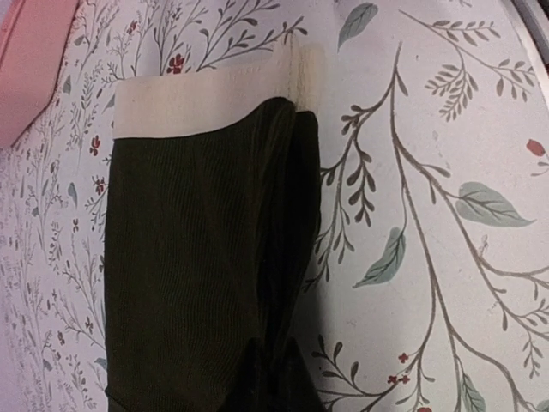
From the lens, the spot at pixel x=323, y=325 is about 114 mm away.
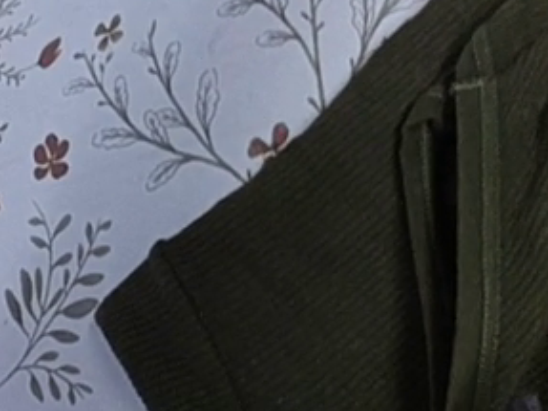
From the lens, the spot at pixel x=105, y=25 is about 206 mm away.
